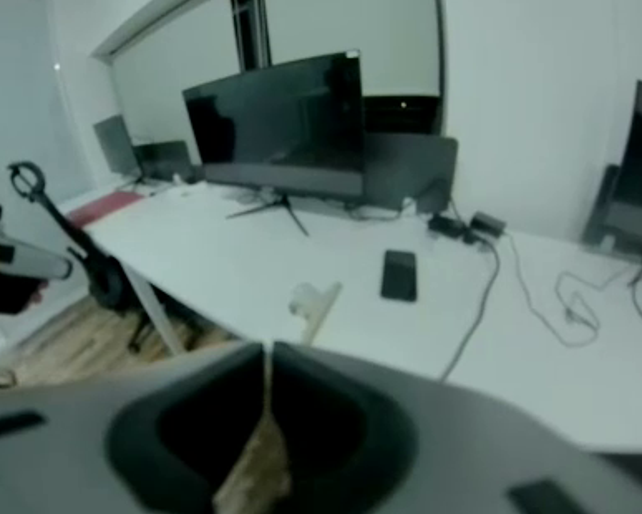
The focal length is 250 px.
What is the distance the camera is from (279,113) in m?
0.582

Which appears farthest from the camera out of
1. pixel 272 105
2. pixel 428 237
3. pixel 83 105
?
pixel 83 105

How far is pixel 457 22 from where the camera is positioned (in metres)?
0.488

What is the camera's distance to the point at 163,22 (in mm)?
856

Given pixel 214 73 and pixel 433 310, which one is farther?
pixel 214 73

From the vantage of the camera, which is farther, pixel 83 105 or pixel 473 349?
pixel 83 105

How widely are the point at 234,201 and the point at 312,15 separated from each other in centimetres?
83.6

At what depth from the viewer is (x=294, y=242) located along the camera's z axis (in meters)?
0.695

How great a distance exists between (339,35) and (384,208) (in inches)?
27.23

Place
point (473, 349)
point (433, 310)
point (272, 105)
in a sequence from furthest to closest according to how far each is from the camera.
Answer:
point (272, 105) → point (433, 310) → point (473, 349)

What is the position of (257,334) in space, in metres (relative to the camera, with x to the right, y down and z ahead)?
(-0.114, 0.147, 0.452)

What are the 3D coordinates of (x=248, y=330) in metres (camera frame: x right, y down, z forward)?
(-0.134, 0.144, 0.456)

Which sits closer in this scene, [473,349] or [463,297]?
[473,349]

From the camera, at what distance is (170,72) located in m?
1.030

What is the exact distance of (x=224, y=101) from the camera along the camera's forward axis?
617 millimetres

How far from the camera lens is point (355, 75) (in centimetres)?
46.0

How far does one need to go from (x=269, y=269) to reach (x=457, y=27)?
0.836 meters

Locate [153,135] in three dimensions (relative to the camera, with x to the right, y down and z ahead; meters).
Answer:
(-1.158, -0.853, 1.359)

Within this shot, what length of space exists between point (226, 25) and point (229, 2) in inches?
4.41

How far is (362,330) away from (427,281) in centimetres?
20.2

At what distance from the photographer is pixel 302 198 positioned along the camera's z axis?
0.941 m

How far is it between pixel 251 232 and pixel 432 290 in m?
0.519

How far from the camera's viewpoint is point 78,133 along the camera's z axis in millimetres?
1161
